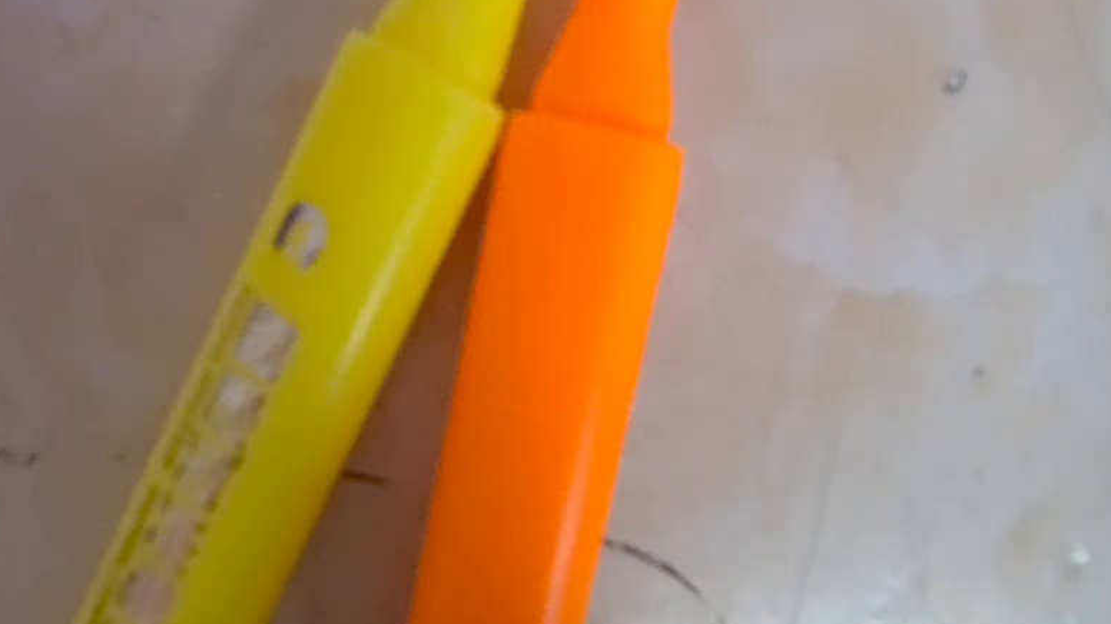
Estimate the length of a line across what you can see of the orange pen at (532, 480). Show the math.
True size: about 1.4 cm
Edges: (438, 462), (611, 496)
Apparent size = sqrt((611 - 438)^2 + (496 - 462)^2) = 176 px
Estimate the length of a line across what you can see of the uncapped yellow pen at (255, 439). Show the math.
True size: about 1.5 cm
Edges: (174, 401), (339, 479)
Apparent size = sqrt((339 - 174)^2 + (479 - 401)^2) = 183 px
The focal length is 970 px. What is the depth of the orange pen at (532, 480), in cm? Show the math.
Distance = focal length * true size / apparent size = 970 * 1.4 / 176 = 7.7 cm
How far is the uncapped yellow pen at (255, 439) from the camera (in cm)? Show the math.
Distance = focal length * true size / apparent size = 970 * 1.5 / 183 = 8.0 cm
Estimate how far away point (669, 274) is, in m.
0.092
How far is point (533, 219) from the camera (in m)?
0.077
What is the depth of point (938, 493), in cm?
9.8
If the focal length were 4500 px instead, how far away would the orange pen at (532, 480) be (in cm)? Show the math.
Distance = focal length * true size / apparent size = 4500 * 1.4 / 176 = 35.8 cm
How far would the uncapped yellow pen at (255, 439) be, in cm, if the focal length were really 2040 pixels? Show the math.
Distance = focal length * true size / apparent size = 2040 * 1.5 / 183 = 16.7 cm
